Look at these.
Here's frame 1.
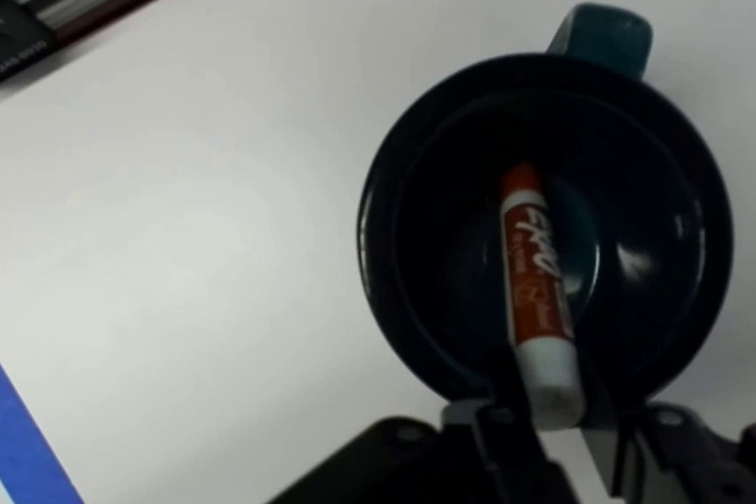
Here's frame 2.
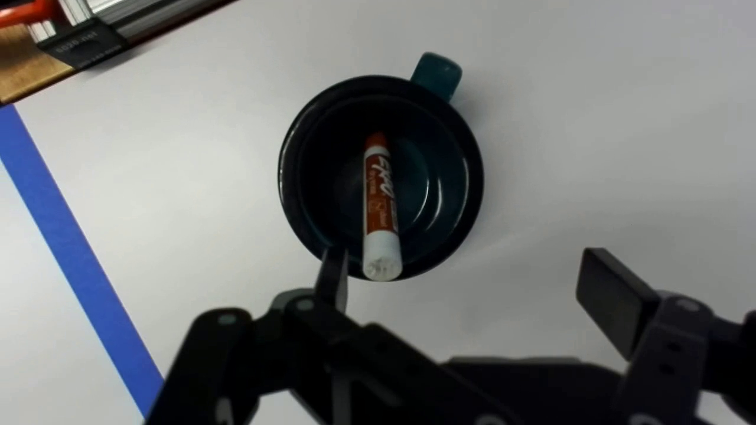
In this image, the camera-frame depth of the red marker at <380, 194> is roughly 21 cm.
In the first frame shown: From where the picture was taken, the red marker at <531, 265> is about 17 cm away.
